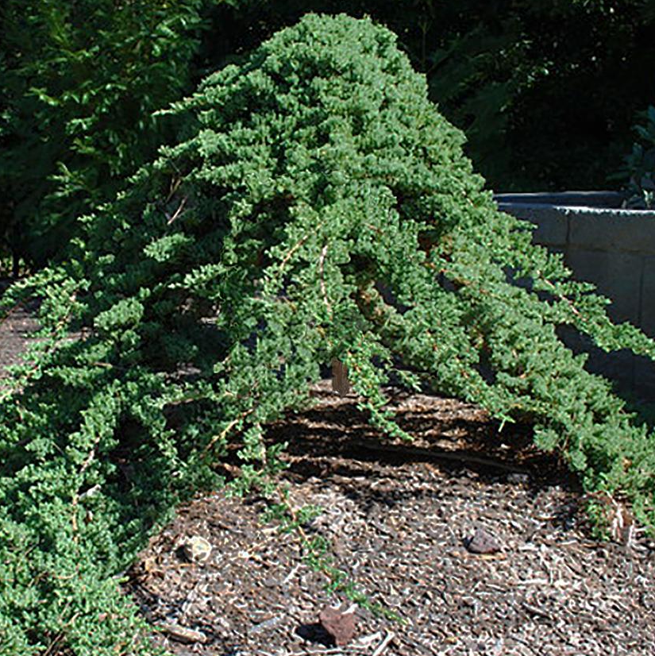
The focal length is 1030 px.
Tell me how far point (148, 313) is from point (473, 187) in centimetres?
118

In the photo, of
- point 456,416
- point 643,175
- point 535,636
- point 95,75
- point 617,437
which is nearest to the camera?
point 535,636

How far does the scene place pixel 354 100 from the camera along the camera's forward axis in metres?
3.37

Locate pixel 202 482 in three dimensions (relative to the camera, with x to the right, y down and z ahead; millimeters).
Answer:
(-354, 438, 2936)

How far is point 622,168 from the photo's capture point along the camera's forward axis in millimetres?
5649

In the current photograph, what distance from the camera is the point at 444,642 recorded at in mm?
2688

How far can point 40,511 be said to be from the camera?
2.70 metres

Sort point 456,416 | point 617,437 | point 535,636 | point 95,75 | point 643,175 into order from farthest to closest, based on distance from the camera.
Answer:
point 95,75 > point 643,175 > point 456,416 > point 617,437 > point 535,636

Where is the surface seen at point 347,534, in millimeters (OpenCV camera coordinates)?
(60, 622, 3112)

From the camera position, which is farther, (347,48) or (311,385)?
(311,385)

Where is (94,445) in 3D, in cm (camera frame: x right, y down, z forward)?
(-65, 33, 287)

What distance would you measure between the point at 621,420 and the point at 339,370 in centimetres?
116

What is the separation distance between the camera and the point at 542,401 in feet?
10.8

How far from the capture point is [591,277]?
4826 mm

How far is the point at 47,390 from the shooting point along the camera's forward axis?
3.21 m

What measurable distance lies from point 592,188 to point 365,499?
7.30m

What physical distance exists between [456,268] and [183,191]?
2.97ft

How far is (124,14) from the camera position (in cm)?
783

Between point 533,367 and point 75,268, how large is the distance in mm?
1476

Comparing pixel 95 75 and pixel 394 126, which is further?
pixel 95 75

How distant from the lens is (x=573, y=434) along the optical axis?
323 cm

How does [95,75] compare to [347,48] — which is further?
[95,75]

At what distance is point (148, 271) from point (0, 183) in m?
6.38
